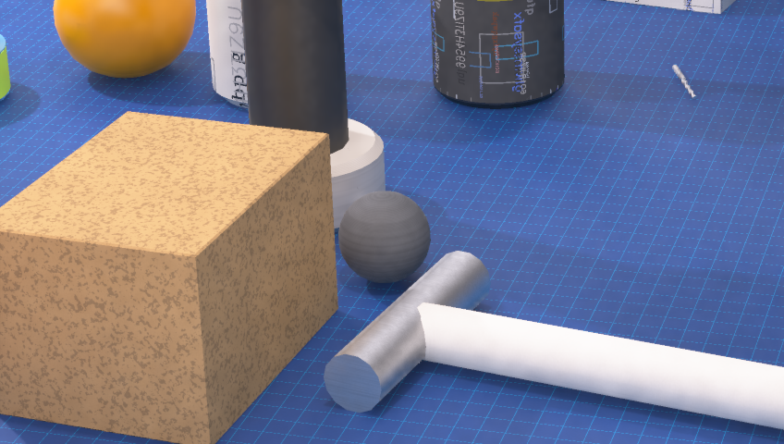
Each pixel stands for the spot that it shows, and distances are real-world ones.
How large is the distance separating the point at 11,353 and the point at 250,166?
0.419 ft

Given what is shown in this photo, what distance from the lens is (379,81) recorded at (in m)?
1.319

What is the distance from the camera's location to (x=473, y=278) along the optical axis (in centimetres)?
102.5

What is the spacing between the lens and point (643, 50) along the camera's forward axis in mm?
1350

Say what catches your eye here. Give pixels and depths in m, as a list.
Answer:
- ball (384, 237): 1.046 m

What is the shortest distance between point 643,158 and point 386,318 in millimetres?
268

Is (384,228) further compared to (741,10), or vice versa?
(741,10)

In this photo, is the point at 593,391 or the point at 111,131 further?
the point at 111,131

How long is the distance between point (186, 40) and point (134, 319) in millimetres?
430

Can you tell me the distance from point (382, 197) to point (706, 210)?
0.583ft

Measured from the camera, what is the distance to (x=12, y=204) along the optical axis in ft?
3.123

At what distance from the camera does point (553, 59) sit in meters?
1.271

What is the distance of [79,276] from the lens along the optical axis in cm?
92.4

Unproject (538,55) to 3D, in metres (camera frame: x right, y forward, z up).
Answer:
(0.080, 1.262, 0.091)

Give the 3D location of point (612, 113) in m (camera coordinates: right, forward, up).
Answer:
(0.121, 1.259, 0.059)

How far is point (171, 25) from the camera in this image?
1.309m

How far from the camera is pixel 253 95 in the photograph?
3.678ft

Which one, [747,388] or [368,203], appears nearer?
[747,388]
